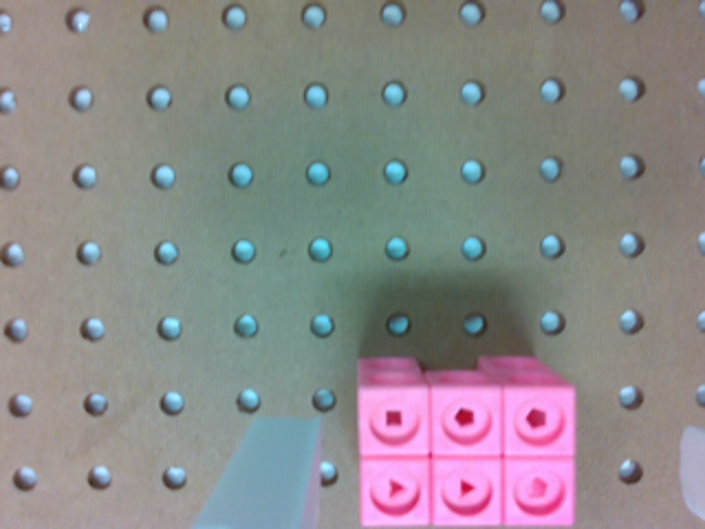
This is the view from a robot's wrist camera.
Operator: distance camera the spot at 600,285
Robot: 221 mm
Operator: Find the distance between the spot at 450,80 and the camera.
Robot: 218 mm
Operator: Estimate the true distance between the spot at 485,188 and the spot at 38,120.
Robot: 147 mm
